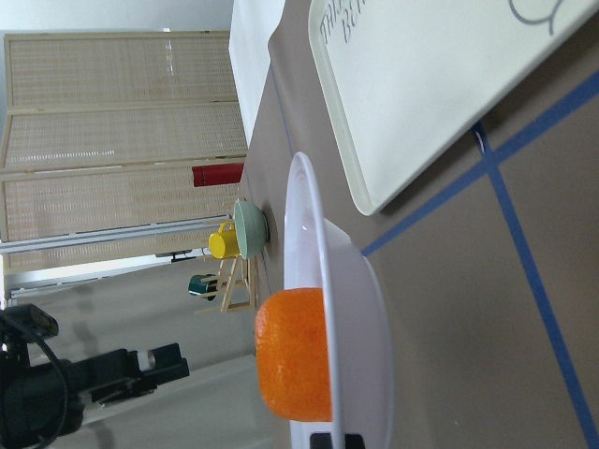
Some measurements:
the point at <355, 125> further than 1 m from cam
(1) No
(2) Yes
1
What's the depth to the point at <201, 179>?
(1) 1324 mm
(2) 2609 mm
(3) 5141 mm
1
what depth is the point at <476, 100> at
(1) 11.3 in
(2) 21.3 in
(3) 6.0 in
1
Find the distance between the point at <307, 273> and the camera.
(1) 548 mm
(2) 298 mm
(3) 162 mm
2
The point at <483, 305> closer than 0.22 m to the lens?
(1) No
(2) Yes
1
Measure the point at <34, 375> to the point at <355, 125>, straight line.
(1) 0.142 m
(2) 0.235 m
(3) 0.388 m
3
